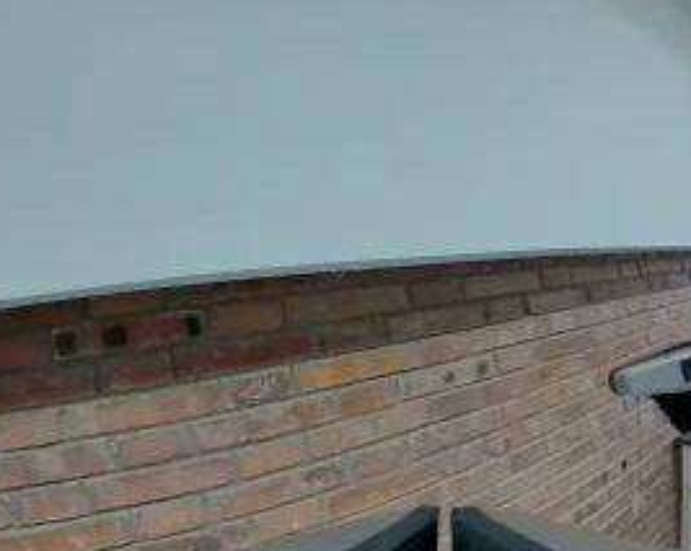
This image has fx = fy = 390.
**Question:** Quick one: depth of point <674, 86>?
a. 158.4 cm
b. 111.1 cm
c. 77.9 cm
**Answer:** b

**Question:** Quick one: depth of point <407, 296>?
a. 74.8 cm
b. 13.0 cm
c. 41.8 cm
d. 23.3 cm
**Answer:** a

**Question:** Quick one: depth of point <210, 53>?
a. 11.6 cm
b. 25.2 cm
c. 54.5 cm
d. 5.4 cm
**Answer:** c

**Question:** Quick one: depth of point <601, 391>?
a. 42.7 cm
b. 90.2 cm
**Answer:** b

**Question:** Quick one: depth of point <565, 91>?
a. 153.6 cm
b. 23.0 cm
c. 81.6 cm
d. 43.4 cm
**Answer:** c

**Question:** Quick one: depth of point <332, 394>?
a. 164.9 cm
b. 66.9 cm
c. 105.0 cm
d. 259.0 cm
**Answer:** b

